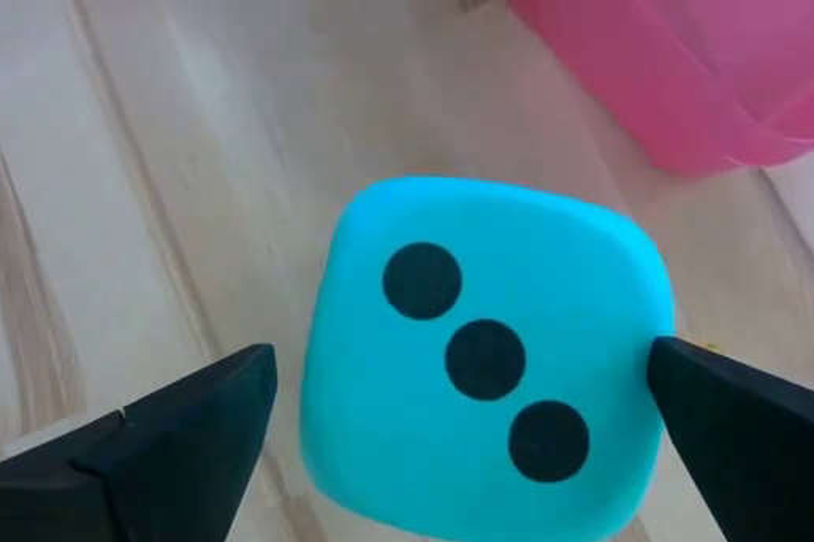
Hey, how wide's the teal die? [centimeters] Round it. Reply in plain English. The teal die: about 7 cm.
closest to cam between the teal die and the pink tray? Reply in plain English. The teal die is the nearer one.
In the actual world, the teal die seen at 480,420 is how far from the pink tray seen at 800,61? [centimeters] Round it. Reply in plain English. Around 18 cm.
